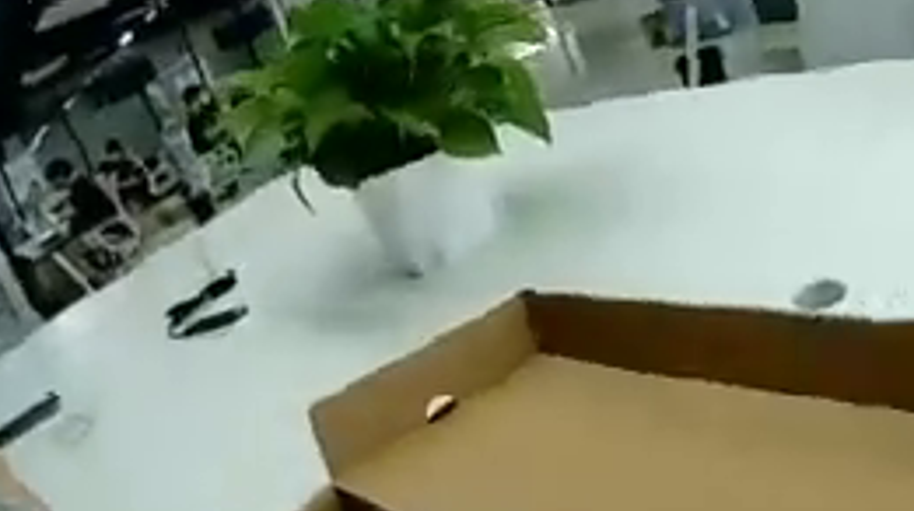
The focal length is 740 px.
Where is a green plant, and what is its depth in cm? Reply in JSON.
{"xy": [404, 78], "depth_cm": 72.4}
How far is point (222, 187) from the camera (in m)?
5.596
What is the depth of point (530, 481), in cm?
29.9
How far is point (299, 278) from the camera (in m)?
1.024
